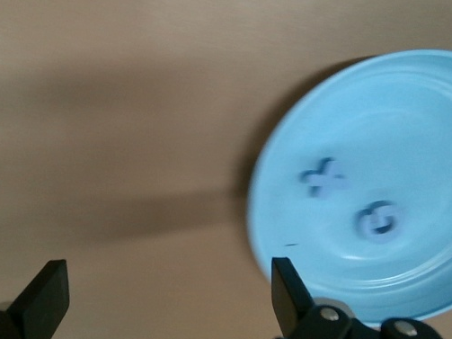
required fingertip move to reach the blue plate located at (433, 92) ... Right: 170 millimeters / up: 82 millimeters / forward: 71 millimeters.
